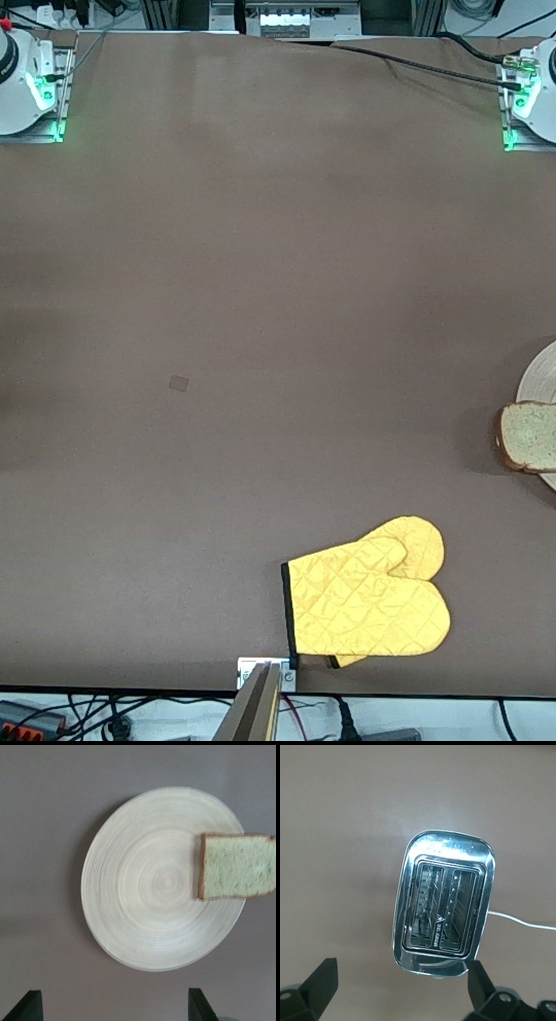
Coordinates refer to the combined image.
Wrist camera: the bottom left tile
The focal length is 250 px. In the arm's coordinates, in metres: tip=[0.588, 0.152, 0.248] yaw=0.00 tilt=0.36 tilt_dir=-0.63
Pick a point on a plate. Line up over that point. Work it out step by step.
Plate: pixel (149, 881)
Where the gripper would land: (81, 901)
Error right in the image ≈ 0.118 m
Error up in the image ≈ 0.015 m
Image right, in the arm's axes = (cos(yaw), sin(yaw)) = (cos(0.00), sin(0.00)) = (1.000, 0.000)
Image up, in the arm's axes = (-sin(yaw), cos(yaw)) = (0.000, 1.000)
Move = error right · image right + error up · image up = 0.118 · (1.000, 0.000) + 0.015 · (0.000, 1.000) = (0.118, 0.015) m
New position = tip + move = (0.588, 0.152) + (0.118, 0.015) = (0.706, 0.167) m
Distance to move = √(0.118² + 0.015²) = 0.119 m
Lined up to begin with (within 0.02 m)? 0.119 ≥ 0.02, so no
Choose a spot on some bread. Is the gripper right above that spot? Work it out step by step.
Bread: pixel (241, 866)
Where the gripper would land: (81, 901)
Error right in the image ≈ 0.268 m
Error up in the image ≈ 0.037 m
Image right, in the arm's axes = (cos(yaw), sin(yaw)) = (cos(0.00), sin(0.00)) = (1.000, 0.000)
Image up, in the arm's axes = (-sin(yaw), cos(yaw)) = (0.000, 1.000)
Move = error right · image right + error up · image up = 0.268 · (1.000, 0.000) + 0.037 · (0.000, 1.000) = (0.268, 0.037) m
New position = tip + move = (0.588, 0.152) + (0.268, 0.037) = (0.856, 0.189) m
Distance to move = √(0.268² + 0.037²) = 0.271 m
Lined up (within 0.02 m)? 0.271 ≥ 0.02, so no
